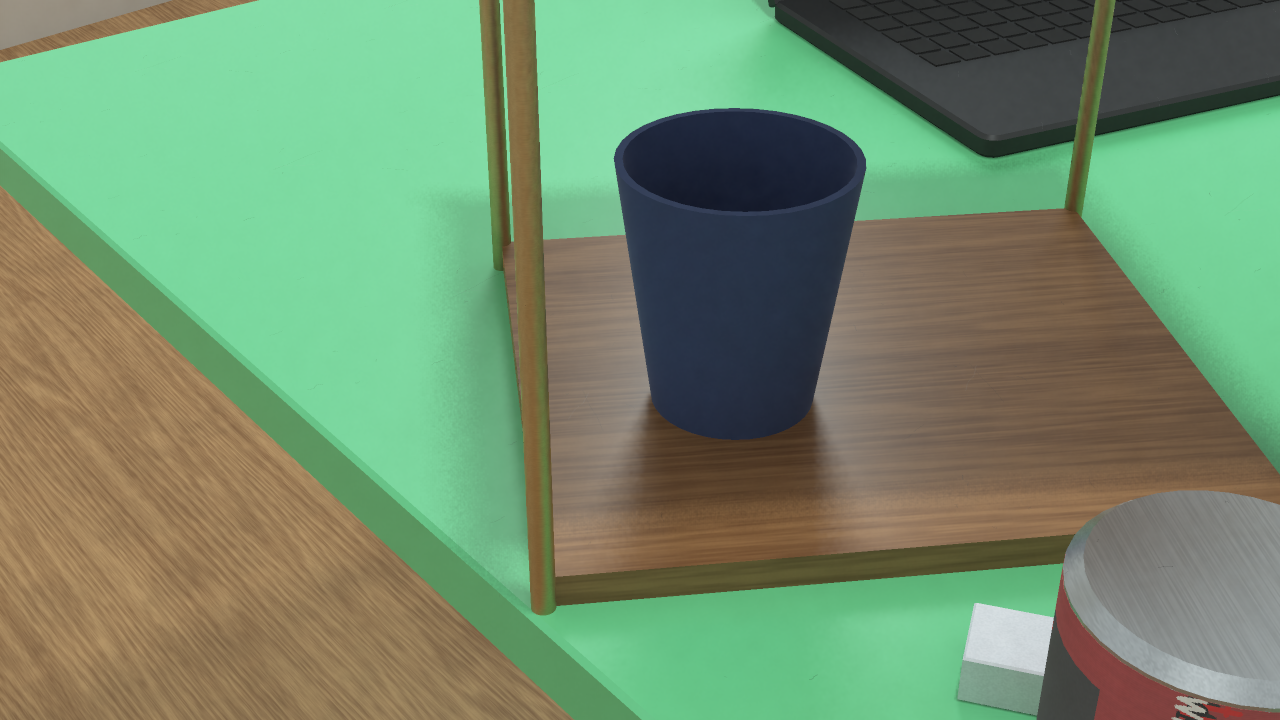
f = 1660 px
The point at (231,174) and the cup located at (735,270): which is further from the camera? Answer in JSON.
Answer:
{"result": "point at (231,174)"}
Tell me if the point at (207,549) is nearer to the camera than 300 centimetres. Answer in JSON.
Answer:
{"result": true}
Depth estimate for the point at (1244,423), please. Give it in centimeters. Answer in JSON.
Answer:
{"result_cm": 61.8}
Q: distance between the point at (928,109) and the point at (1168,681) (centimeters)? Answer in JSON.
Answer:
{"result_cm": 53.6}
